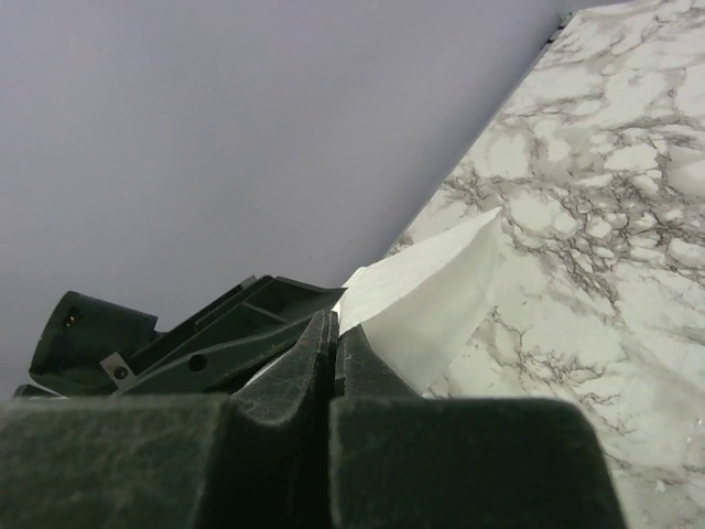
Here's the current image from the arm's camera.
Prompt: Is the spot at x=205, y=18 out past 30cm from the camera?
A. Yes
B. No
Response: A. Yes

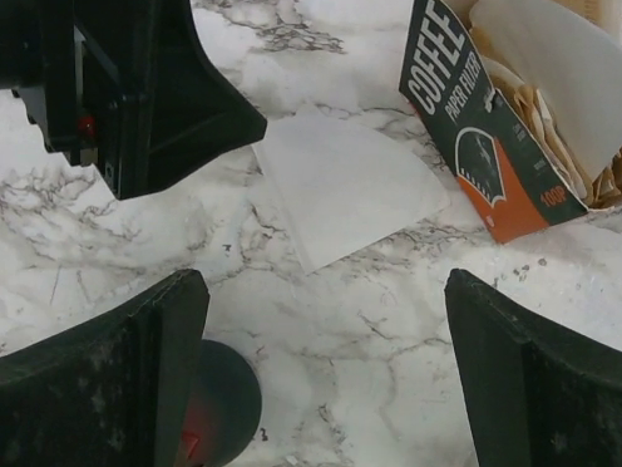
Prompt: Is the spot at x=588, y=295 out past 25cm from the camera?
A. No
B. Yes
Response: B. Yes

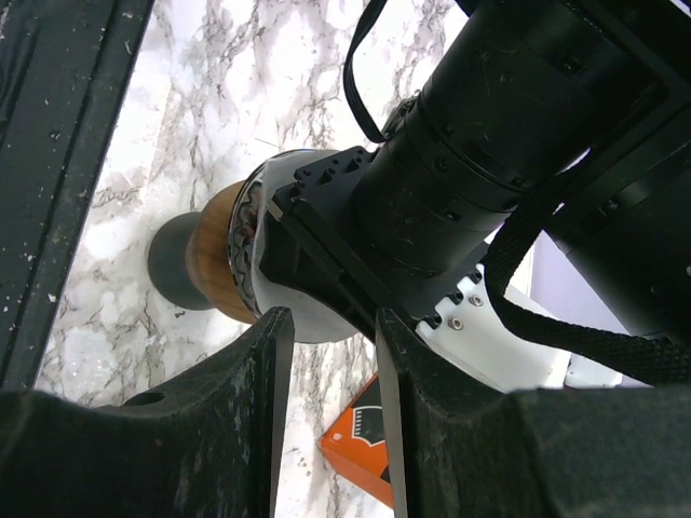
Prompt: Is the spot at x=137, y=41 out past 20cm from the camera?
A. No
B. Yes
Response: B. Yes

